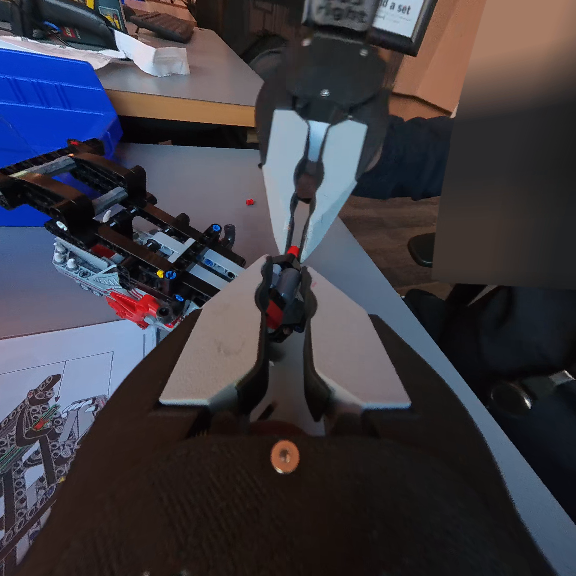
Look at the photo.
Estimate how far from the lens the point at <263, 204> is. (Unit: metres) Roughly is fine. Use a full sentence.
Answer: The point at <263, 204> is at a depth of 0.34 m.
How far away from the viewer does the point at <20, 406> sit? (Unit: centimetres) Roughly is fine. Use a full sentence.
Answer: Measured from the camera, the point at <20, 406> is 14 cm away.
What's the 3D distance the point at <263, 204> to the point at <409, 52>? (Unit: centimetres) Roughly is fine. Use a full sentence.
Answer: The point at <263, 204> and the point at <409, 52> are 49 cm apart.
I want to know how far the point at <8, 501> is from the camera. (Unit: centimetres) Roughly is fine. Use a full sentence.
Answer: Looking through the camera, the point at <8, 501> is about 11 cm away.
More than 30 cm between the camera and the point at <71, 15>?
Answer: Yes.
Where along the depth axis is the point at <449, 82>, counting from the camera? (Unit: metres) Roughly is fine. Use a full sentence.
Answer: The camera sees the point at <449, 82> at a depth of 3.90 m.
